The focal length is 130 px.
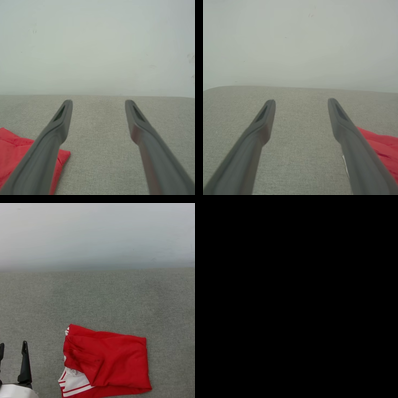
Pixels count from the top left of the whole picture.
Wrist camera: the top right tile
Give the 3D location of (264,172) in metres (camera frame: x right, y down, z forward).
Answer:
(-0.059, 0.121, 0.222)

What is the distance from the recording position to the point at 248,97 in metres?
0.432

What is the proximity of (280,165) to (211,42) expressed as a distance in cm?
66.3

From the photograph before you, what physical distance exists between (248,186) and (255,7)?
0.647 m

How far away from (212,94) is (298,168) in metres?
0.399

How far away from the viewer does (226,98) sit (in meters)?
0.426

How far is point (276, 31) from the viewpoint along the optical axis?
0.578m

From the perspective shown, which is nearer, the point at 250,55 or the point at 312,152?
the point at 312,152

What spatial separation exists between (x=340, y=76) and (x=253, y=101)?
1.446 feet

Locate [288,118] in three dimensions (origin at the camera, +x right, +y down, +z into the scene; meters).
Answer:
(-0.029, 0.051, 0.336)

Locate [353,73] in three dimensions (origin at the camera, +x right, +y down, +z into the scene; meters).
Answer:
(0.263, -0.121, 0.645)

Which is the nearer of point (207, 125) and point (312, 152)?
point (312, 152)

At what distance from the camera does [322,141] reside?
0.271 m

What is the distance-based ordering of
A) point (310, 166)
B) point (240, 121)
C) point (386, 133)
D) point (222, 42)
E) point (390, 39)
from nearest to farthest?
point (310, 166) → point (386, 133) → point (240, 121) → point (390, 39) → point (222, 42)

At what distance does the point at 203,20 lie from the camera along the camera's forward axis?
57.5 cm

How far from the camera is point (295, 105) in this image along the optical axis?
0.387 metres

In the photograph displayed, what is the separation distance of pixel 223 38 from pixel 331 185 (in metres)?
0.700

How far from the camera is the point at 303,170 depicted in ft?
0.737

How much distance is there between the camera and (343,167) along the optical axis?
228mm

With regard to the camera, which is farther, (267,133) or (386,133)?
(386,133)

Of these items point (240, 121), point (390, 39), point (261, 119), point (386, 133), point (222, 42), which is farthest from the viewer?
point (222, 42)

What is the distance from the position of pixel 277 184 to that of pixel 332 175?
8.8 centimetres

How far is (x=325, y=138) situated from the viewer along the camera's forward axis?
0.914ft
